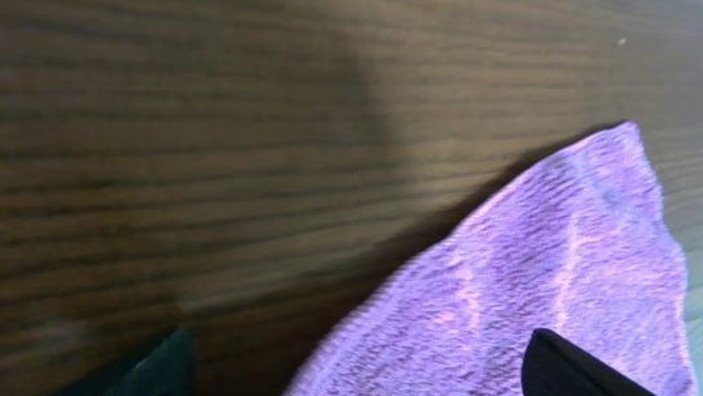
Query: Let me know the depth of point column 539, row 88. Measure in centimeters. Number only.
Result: 17.5
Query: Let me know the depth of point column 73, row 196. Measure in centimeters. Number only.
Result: 8.9
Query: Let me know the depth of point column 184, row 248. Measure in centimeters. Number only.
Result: 10.2
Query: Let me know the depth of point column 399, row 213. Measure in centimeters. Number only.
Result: 13.7
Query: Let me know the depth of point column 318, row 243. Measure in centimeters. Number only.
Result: 12.1
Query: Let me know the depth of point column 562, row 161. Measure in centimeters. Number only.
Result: 17.7
